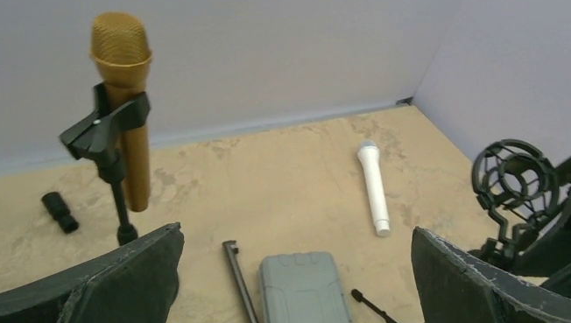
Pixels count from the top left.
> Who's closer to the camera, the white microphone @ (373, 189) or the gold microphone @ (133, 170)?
The gold microphone
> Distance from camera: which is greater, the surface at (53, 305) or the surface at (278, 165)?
The surface at (278, 165)
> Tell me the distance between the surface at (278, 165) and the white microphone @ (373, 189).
204 mm
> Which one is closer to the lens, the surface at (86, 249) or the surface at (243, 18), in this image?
The surface at (86, 249)
